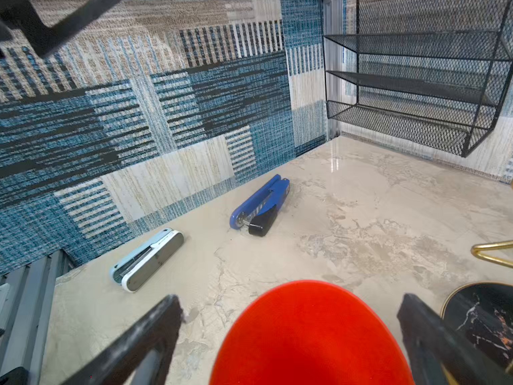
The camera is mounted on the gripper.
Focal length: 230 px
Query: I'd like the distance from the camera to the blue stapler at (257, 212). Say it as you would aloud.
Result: sixteen inches
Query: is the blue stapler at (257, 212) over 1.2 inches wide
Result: yep
